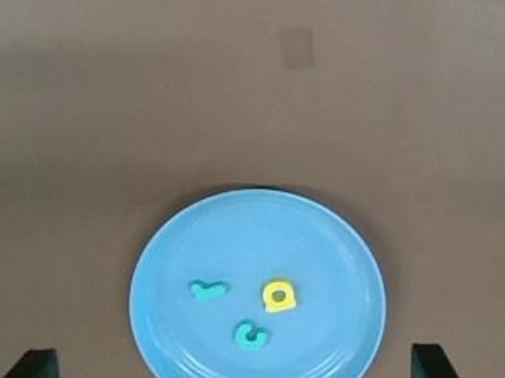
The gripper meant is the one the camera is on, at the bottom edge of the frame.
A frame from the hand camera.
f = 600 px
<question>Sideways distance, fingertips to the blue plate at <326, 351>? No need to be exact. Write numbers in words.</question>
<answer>right five centimetres</answer>
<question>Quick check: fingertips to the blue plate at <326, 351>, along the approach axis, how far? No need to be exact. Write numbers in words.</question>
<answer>thirty-one centimetres</answer>
